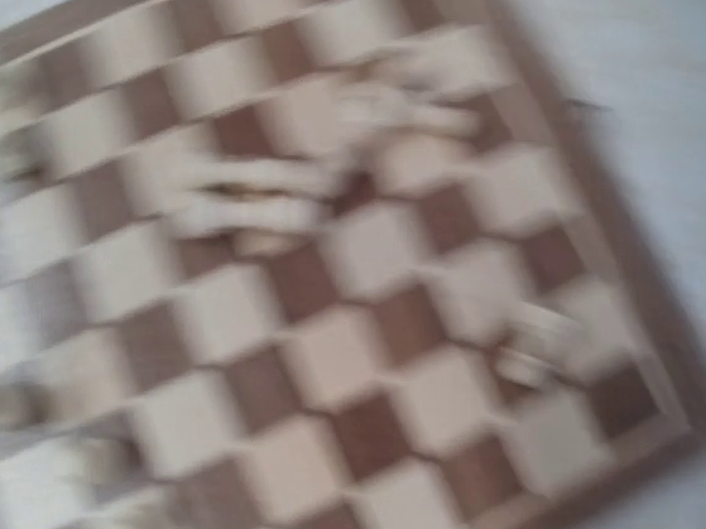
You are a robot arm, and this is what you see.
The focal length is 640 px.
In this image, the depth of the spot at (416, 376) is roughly 0.225 m.
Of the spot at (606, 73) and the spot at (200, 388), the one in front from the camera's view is the spot at (200, 388).
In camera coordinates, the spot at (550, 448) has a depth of 0.221 m.
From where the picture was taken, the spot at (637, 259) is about 0.239 m away.
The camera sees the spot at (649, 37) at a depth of 0.290 m.
